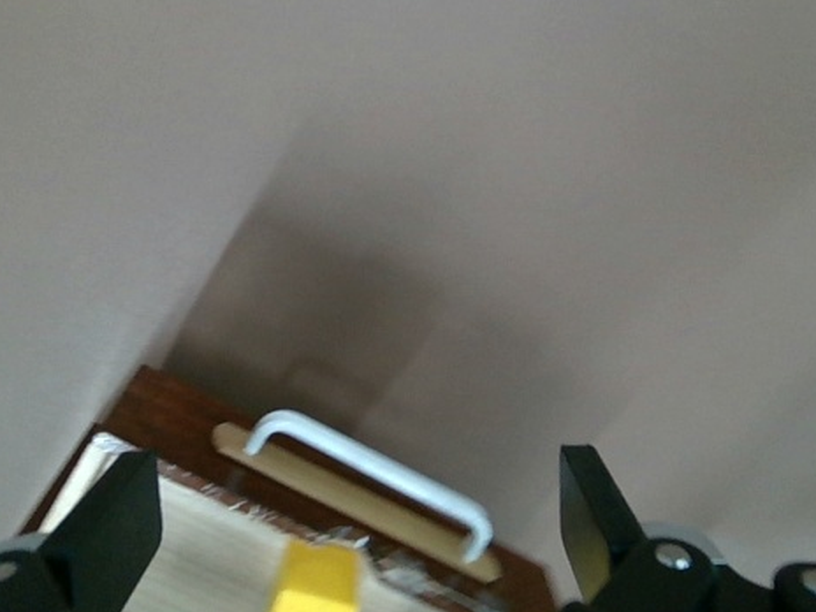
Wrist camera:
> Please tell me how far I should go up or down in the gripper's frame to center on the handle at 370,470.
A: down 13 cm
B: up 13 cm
A
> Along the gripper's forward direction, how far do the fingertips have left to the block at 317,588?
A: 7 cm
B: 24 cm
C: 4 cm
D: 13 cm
B
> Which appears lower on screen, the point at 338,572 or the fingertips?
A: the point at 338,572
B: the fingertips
A
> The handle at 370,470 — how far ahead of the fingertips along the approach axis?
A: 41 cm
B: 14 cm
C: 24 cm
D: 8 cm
C
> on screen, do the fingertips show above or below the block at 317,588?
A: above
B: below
A
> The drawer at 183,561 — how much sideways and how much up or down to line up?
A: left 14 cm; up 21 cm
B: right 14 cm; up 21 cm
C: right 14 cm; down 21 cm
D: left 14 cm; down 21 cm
D
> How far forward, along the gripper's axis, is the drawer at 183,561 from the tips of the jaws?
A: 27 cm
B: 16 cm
A
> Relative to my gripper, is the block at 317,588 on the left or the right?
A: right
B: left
B
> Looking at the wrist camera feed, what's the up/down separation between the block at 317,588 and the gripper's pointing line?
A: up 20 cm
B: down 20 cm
B
